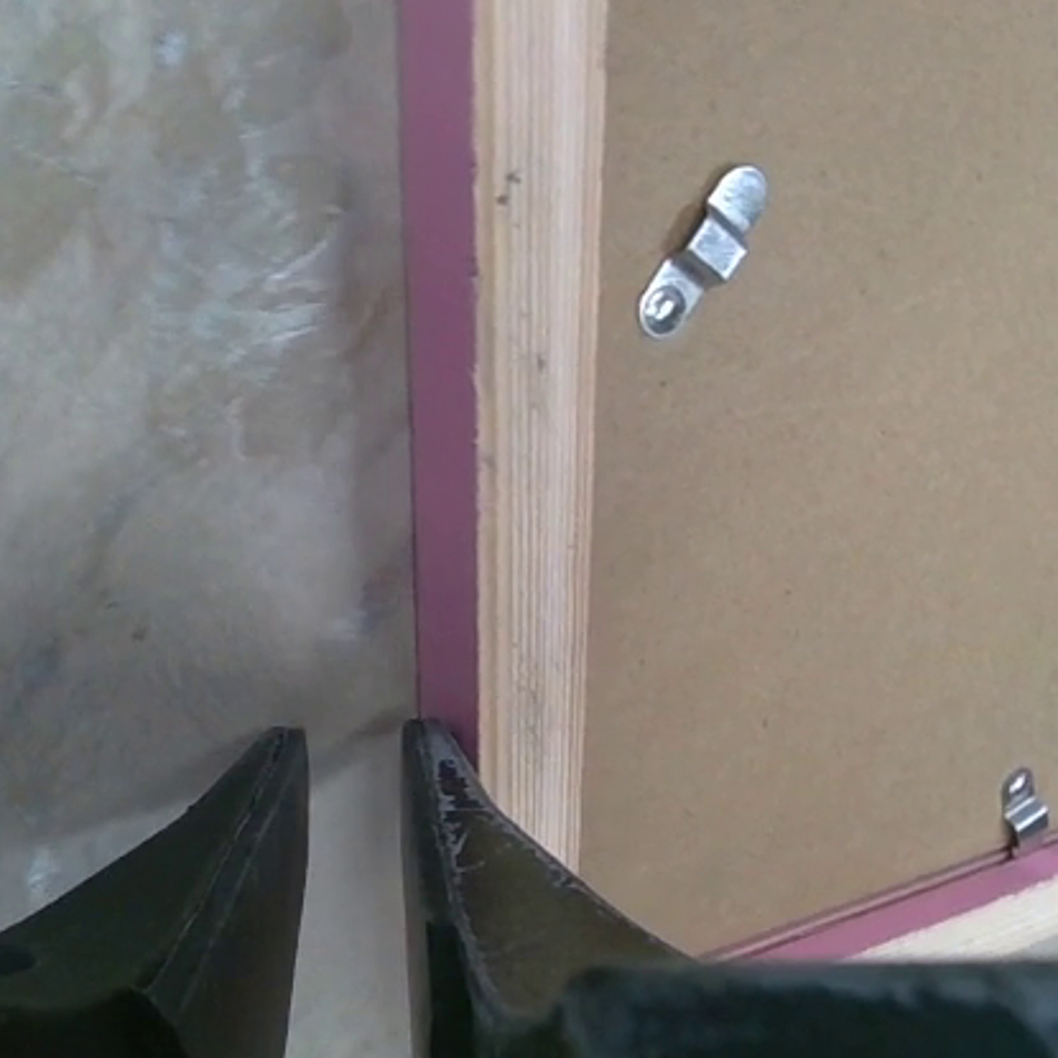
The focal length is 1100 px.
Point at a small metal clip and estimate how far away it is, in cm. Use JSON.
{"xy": [702, 268], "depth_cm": 14.8}
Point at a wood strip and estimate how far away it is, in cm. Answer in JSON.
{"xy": [521, 684], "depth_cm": 16.1}
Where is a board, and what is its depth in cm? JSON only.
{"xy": [1038, 498], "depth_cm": 19.2}
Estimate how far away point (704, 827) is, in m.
0.189
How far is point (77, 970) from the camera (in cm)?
6.9
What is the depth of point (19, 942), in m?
0.077
